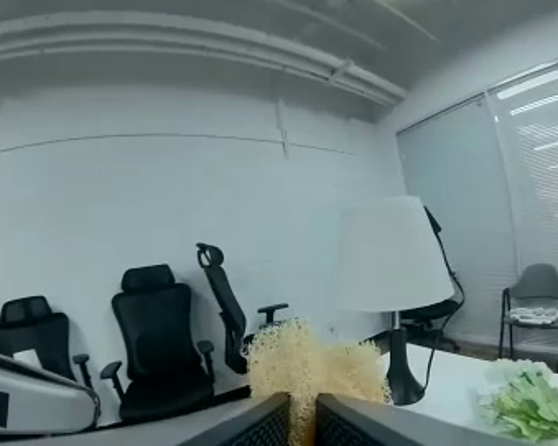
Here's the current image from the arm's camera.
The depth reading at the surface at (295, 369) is 0.10 m.
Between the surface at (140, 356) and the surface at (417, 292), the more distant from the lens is the surface at (140, 356).
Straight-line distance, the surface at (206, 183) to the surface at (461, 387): 1.84 m.
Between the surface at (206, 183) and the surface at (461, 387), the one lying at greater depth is the surface at (206, 183).
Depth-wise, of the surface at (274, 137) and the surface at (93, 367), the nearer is the surface at (93, 367).
